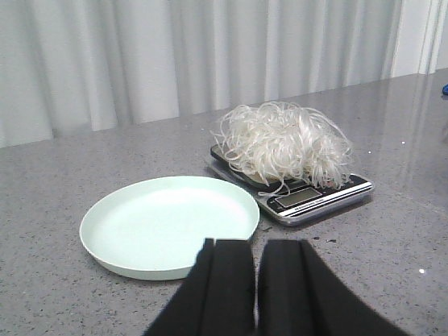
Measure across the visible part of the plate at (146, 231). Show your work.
True span ≈ 17.5 cm
Opposite edges: (80, 228), (255, 228)
Apparent span = 255 - 80 = 175 px
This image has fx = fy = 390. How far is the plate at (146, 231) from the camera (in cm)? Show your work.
Depth = focal length · true span / apparent span = 390 · 17.5 / 175 = 39.0 cm
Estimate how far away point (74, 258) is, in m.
0.39
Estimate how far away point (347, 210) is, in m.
0.47
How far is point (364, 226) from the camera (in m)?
0.44
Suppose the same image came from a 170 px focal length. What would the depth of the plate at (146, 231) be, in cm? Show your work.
Depth = focal length · true span / apparent span = 170 · 17.5 / 175 = 17.0 cm
